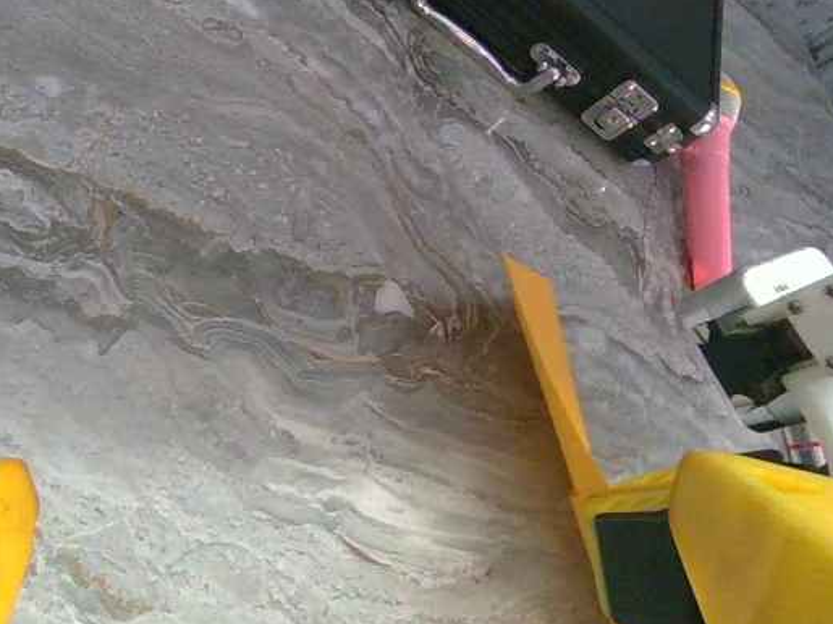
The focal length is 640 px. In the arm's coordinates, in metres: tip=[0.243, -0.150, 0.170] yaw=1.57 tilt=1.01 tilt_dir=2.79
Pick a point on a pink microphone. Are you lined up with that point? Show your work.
Pink microphone: at (706, 159)
Spot straight below the gripper: (127, 539)
Error right in the picture ≈ 0.352 m
Error up in the picture ≈ 0.253 m
Picture right, in the arm's axes = (cos(yaw), sin(yaw)) = (cos(1.57), sin(1.57)) = (0.001, 1.000)
Picture up, in the arm's axes = (-sin(yaw), cos(yaw)) = (-1.000, 0.001)
Move = error right × picture right + error up × picture up = 0.352 × (0.001, 1.000) + 0.253 × (-1.000, 0.001) = (-0.253, 0.352) m
Goal = tip + move = (0.243, -0.150) + (-0.253, 0.352) = (-0.010, 0.202) m
Distance to move = √((-0.253)² + 0.352²) = 0.433 m
Lined up (within 0.02 m)? 0.433 ≥ 0.02, so no
